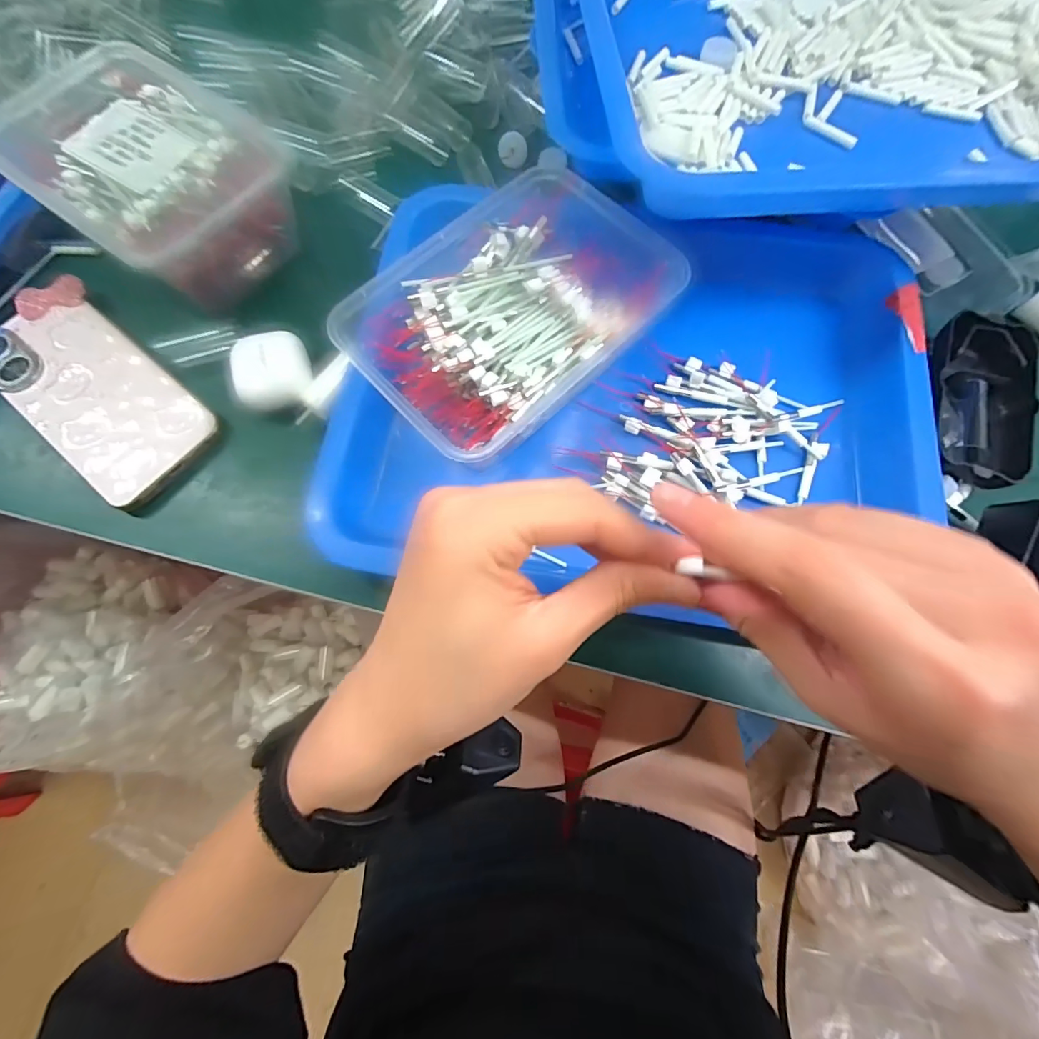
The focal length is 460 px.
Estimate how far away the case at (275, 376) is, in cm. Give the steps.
Opposite edges: (229, 371), (313, 371)
Actual size ≈ 5.2 cm
Size in the image = 313 − 229 = 84 px
Depth = focal length × actual size ÷ size in the image = 460 × 5.2 ÷ 84 = 28.5 cm
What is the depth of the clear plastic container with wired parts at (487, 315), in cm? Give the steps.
Opposite edges: (392, 407), (615, 203)
Actual size ≈ 17.5 cm
Size in the image = √((615 − 392)² + (407 − 203)²) = 302 px
Depth = focal length × actual size ÷ size in the image = 460 × 17.5 ÷ 302 = 26.7 cm
